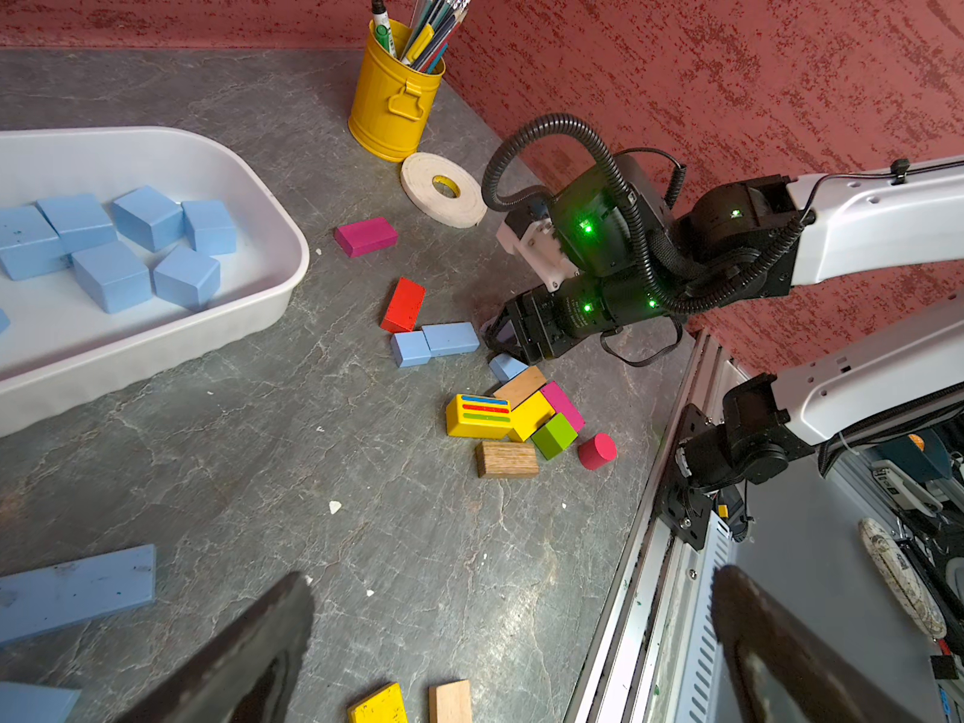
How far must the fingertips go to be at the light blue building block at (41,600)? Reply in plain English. approx 0.270 m
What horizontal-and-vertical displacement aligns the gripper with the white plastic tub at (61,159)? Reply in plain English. Go 0.312 m left and 0.077 m up.
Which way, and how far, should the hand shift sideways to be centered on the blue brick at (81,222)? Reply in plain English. Close to 0.303 m left.
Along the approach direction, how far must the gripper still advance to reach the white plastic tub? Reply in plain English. Still 0.246 m.
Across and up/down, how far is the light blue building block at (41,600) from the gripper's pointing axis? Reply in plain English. You'd move 0.238 m left and 0.107 m down.
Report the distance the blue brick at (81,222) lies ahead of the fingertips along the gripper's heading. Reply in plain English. Approximately 0.232 m.
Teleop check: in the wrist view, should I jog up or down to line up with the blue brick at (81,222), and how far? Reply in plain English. Just 0.040 m up.
